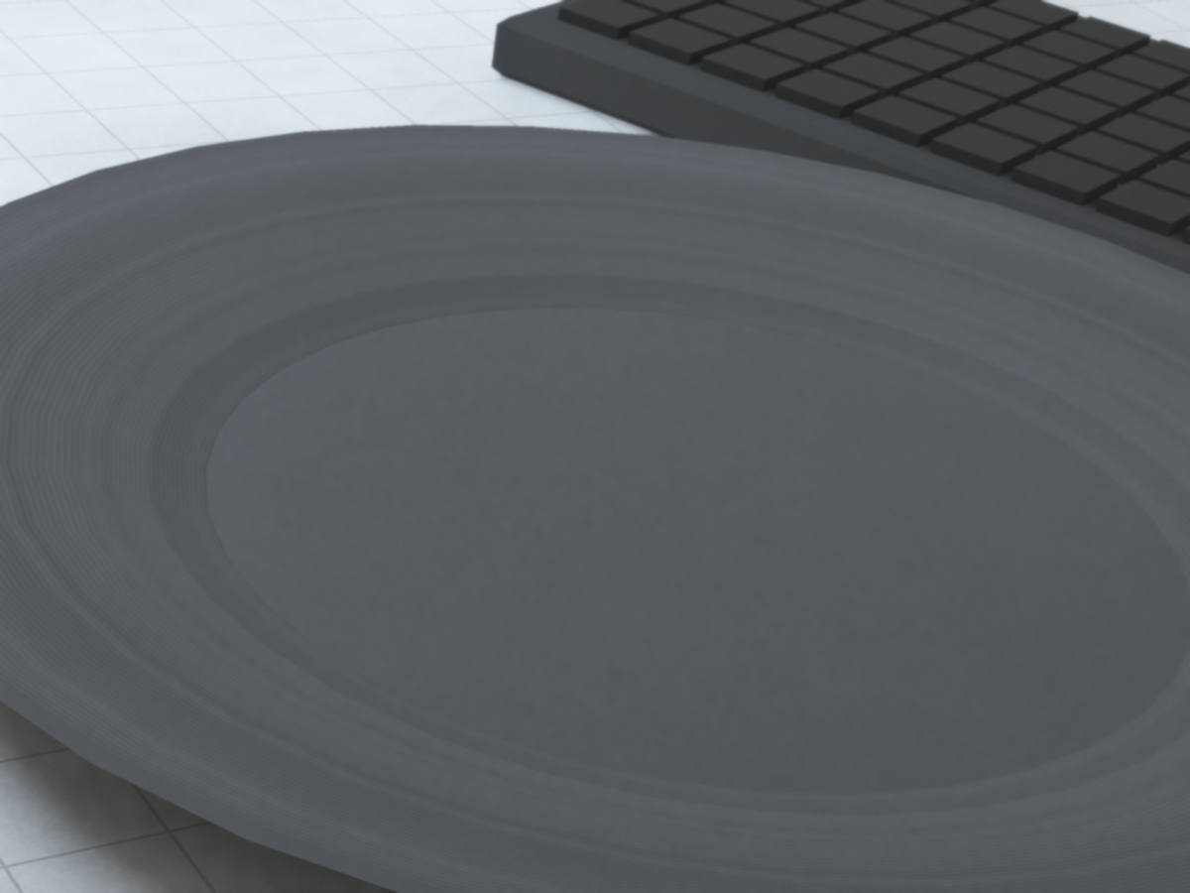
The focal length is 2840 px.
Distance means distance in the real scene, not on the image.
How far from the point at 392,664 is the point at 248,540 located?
3.8 centimetres

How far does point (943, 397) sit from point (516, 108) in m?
0.153

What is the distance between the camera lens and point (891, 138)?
0.586 metres

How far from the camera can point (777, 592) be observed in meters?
0.426

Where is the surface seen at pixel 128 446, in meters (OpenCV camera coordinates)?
(-0.071, 0.000, 0.432)

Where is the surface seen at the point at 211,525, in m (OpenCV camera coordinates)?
(-0.057, 0.012, 0.421)

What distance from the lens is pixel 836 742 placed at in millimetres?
391

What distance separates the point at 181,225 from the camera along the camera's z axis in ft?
1.629

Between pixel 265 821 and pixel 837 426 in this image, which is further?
pixel 837 426

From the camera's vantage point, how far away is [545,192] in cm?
53.6

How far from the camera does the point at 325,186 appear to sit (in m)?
0.521

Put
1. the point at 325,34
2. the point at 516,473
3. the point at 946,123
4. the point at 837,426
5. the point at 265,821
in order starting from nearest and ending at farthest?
the point at 265,821 → the point at 516,473 → the point at 837,426 → the point at 946,123 → the point at 325,34

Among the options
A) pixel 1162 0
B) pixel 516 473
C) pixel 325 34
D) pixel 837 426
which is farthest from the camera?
pixel 1162 0

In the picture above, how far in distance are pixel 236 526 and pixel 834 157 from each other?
0.669 ft

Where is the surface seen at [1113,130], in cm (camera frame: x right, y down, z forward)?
(10.9, -6.7, 60.0)

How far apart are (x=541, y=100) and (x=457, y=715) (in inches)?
10.27

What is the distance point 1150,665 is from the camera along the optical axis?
422mm

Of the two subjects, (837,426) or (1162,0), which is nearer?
(837,426)

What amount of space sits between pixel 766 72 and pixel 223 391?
0.187 meters

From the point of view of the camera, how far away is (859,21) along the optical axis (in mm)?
648

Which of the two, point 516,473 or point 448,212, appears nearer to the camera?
point 516,473

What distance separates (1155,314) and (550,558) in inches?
5.85

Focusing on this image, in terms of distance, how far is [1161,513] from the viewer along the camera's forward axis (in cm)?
46.7
